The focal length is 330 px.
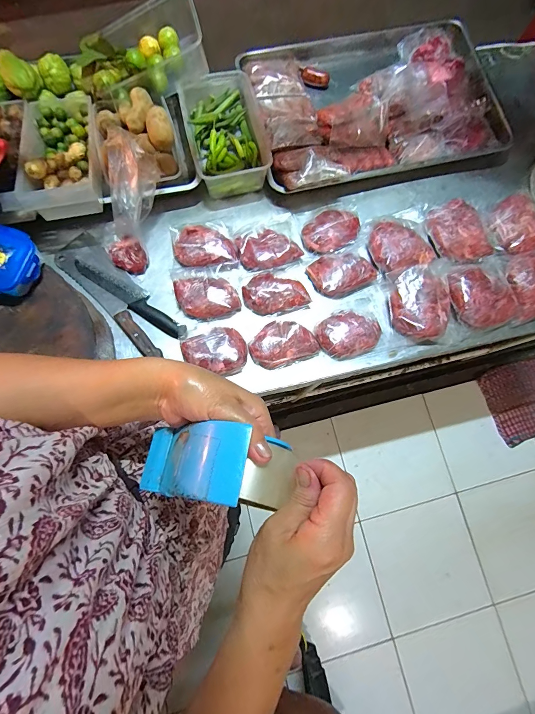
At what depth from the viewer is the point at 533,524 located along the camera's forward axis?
1.23m

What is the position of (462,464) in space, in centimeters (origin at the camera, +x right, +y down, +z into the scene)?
(75.0, 41.3, 126.0)

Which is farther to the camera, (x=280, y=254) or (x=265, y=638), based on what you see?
(x=280, y=254)

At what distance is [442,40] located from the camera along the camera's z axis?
0.81m

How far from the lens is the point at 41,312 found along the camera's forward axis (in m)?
0.56

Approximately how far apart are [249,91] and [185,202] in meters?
0.29

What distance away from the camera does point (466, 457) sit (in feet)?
4.17

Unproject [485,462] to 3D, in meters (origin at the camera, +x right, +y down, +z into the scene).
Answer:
(0.843, 0.407, 1.270)

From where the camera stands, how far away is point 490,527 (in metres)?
1.26

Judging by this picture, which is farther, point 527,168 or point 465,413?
point 465,413

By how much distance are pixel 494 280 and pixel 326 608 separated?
1.22 meters

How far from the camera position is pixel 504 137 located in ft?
2.48

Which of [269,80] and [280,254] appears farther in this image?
[269,80]

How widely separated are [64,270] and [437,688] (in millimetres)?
1708

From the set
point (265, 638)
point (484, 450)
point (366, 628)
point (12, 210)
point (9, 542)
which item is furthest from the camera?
point (484, 450)

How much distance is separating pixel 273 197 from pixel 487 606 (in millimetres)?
1515

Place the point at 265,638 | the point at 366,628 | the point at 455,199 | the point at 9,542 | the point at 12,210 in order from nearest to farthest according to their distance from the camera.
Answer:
1. the point at 9,542
2. the point at 265,638
3. the point at 12,210
4. the point at 455,199
5. the point at 366,628

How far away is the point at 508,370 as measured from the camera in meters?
1.36

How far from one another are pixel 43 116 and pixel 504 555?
1911mm

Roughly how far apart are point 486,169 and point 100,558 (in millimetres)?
1022

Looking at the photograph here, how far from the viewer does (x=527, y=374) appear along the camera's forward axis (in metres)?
1.35

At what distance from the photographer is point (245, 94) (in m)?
0.73

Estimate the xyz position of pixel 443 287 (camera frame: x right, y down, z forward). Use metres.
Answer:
(0.357, -0.141, 0.664)
